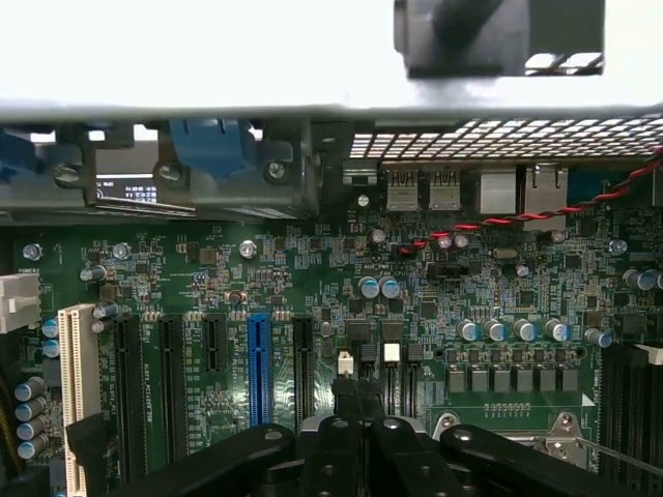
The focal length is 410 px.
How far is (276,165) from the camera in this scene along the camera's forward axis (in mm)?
78

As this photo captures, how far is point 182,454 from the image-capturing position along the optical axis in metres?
0.193

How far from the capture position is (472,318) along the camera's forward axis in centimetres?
19.1

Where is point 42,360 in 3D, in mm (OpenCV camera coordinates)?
(-137, 51, 192)

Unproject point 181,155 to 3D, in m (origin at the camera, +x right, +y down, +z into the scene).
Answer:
(-0.024, -0.016, 0.066)

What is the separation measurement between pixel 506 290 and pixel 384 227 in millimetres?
64

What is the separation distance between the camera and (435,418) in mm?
193

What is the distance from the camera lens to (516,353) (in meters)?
0.190

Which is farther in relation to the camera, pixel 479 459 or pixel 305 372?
pixel 305 372

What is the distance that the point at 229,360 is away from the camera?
193mm

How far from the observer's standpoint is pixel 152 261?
19.0cm

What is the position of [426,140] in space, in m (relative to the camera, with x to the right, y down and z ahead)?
(0.029, -0.034, 0.122)

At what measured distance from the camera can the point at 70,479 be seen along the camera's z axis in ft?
0.593

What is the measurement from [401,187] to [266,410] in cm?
11.8

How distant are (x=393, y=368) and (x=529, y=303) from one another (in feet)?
0.232

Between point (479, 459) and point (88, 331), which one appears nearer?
point (479, 459)

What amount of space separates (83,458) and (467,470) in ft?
0.534

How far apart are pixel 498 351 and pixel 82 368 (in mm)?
190

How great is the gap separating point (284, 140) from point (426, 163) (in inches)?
3.49

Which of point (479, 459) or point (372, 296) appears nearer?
point (479, 459)

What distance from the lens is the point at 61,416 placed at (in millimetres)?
195
